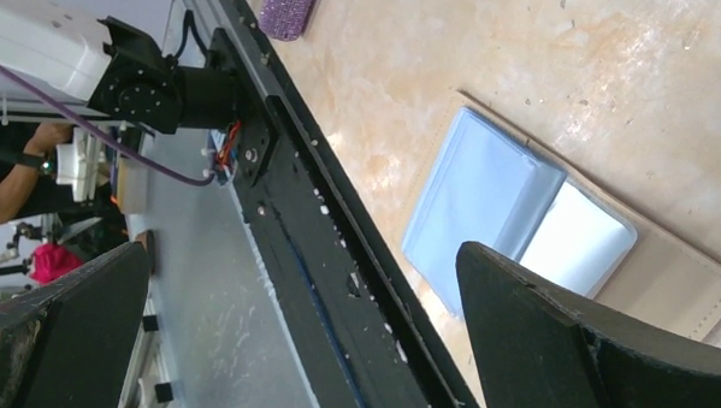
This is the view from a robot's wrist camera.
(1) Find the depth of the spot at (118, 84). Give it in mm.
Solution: I'd estimate 433 millimetres.
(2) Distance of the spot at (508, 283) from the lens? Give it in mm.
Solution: Maybe 116 millimetres.
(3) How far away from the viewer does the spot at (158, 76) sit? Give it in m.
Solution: Estimated at 0.448 metres.
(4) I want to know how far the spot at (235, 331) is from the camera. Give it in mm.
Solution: Maybe 553 millimetres.
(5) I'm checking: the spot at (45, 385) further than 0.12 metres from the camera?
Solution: nope
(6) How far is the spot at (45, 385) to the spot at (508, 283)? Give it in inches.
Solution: It comes to 3.6 inches.
